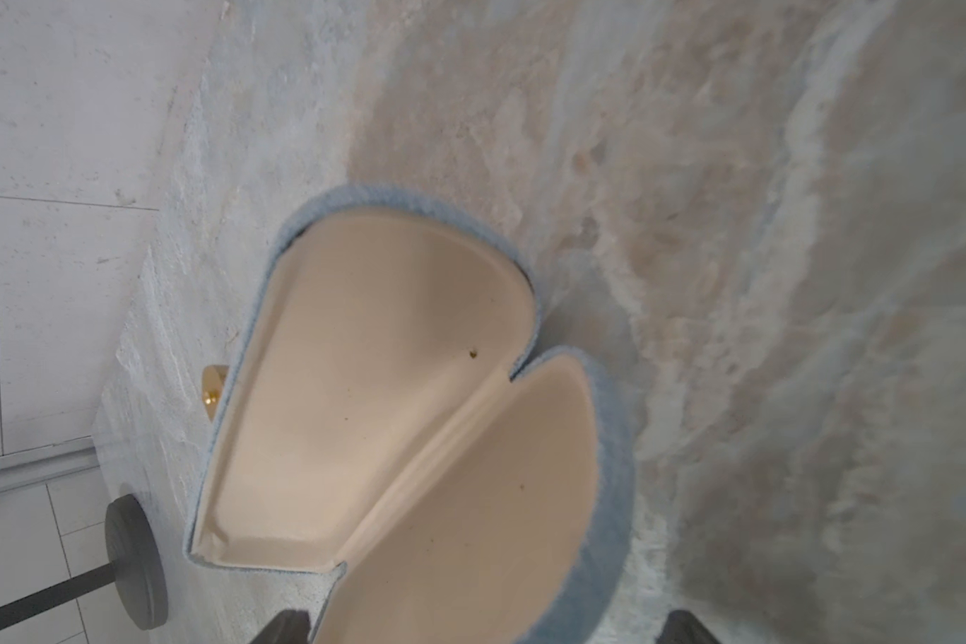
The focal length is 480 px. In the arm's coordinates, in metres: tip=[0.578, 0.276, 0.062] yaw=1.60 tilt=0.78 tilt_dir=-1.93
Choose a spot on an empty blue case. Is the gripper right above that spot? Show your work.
Empty blue case: at (411, 387)
Going straight down, the gripper lands at: (585, 540)
Offset right in the image ~ -0.048 m
Offset up in the image ~ 0.031 m
Image right, in the arm's axes = (cos(yaw), sin(yaw)) = (cos(1.60), sin(1.60)) = (-0.029, 1.000)
Image up, in the arm's axes = (-sin(yaw), cos(yaw)) = (-1.000, -0.029)
Move = offset right * image right + offset up * image up = -0.048 * (-0.029, 1.000) + 0.031 * (-1.000, -0.029) = (-0.030, -0.049) m
New position = tip + move = (0.578, 0.276) + (-0.030, -0.049) = (0.548, 0.227) m
Length of the move = sqrt((-0.030)**2 + (-0.049)**2) = 0.057 m
Lined up (within 0.02 m)? 0.057 >= 0.02, so no
